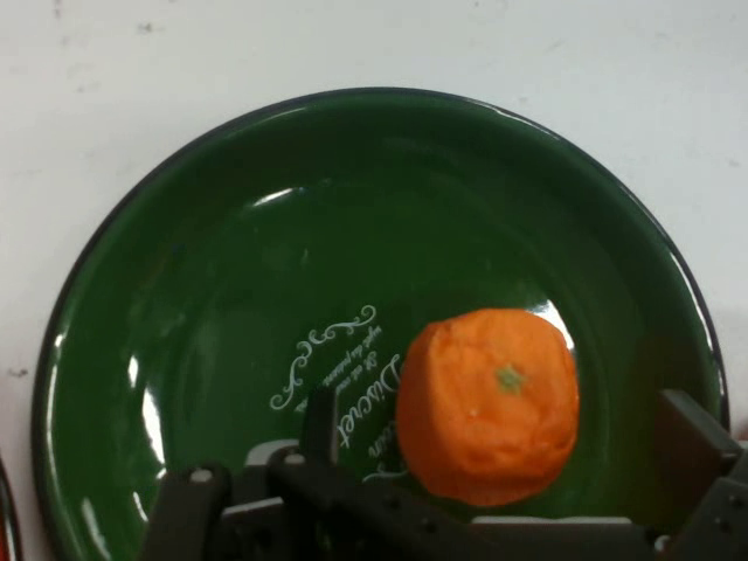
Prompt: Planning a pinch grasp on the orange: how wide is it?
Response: 0.060 m

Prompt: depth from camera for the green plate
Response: 0.269 m

